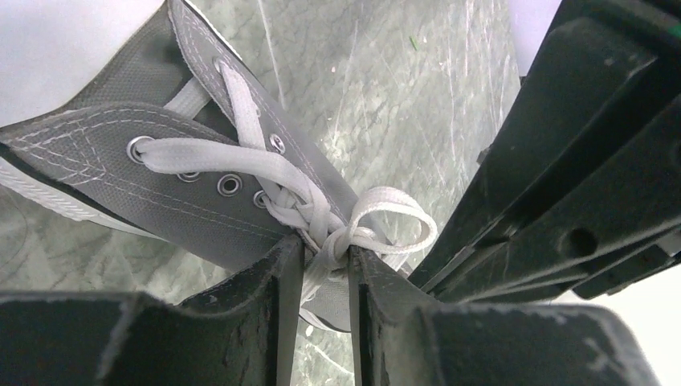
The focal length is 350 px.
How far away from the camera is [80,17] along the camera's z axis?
9.5 cm

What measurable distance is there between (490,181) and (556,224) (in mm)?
23

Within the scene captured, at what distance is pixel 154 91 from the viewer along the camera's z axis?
0.109m

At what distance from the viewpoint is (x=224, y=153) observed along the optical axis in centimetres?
10.8

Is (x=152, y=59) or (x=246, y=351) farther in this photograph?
(x=152, y=59)

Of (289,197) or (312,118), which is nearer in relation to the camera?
(289,197)

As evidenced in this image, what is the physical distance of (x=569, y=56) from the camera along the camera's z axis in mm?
85

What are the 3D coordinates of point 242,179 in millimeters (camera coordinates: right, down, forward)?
(-37, -6, 131)

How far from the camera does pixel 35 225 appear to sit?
0.395 feet

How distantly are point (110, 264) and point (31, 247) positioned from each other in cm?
2.6

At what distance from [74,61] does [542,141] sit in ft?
0.421

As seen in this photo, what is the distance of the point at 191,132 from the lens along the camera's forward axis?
11.3 centimetres

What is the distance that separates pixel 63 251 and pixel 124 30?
0.273 feet

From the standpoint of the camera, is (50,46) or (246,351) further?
(50,46)

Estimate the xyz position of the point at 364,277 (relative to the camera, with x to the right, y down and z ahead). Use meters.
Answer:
(0.007, 0.022, 0.093)

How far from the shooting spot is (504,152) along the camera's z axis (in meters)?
0.106

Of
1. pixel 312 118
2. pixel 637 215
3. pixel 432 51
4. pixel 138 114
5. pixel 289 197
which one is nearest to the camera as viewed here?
pixel 637 215

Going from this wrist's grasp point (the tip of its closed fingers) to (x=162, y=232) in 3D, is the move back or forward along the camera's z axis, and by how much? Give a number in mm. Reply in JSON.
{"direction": "back", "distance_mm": 30}

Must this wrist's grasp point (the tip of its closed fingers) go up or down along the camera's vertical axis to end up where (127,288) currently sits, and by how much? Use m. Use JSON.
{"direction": "down", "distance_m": 0.021}

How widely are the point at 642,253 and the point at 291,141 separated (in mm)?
129

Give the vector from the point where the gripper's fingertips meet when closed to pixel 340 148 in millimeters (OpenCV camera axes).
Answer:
(7, -50, 90)

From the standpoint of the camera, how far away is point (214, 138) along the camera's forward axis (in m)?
0.117

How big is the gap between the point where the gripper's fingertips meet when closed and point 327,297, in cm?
3.4

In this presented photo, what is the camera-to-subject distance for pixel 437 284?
0.406ft

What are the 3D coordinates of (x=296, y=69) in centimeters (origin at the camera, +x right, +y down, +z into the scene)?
(-2.5, -7.5, 20.6)

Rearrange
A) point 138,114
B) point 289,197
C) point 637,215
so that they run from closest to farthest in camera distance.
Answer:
1. point 637,215
2. point 138,114
3. point 289,197

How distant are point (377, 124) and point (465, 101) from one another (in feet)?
0.580
